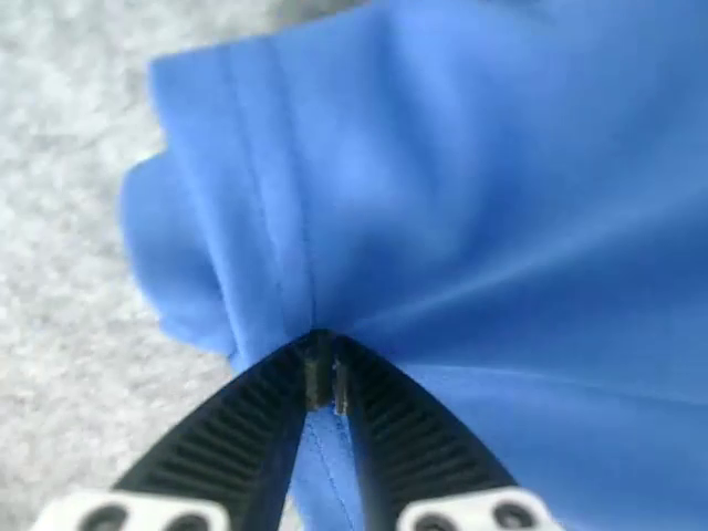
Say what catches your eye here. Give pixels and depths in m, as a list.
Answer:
- blue shirt (465, 199): 0.107 m

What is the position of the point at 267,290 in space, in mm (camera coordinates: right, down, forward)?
(-24, 6, 121)

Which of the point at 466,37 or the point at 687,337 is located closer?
the point at 466,37

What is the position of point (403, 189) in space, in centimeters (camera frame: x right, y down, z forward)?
(0.8, -1.6, 10.6)

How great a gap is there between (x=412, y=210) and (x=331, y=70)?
3.3 cm

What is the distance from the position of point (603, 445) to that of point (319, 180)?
4.29 inches

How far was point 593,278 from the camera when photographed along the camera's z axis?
0.384ft

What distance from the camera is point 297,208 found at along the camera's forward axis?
11.1cm

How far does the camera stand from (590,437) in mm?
140

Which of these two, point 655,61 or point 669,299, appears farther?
point 669,299

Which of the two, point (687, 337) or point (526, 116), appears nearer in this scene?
point (526, 116)

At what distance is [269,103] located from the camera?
100mm

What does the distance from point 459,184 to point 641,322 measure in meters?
0.06

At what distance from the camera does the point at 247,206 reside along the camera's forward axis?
11.1cm

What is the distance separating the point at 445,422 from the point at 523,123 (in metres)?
0.06

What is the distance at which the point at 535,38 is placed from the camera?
0.302 feet

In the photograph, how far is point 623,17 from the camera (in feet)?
0.30

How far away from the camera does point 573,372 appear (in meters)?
0.13
